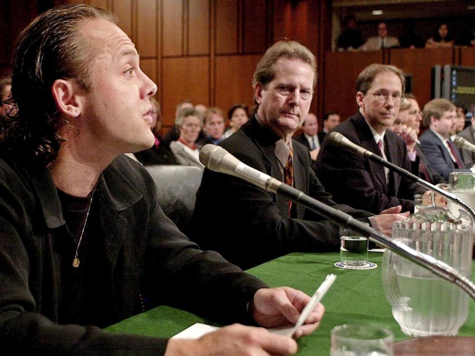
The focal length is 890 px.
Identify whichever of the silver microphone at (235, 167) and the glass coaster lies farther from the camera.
Looks like the glass coaster.
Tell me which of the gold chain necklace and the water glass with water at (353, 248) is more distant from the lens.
Looks like the water glass with water.
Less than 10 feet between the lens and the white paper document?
Yes
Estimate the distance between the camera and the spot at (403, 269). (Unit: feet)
It's roughly 4.8 feet from the lens.
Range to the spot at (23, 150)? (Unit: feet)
Approximately 5.3 feet.
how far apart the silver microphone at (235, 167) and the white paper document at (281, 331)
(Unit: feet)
It comes to 0.9 feet.
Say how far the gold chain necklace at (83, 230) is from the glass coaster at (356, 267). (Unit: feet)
approx 2.1 feet
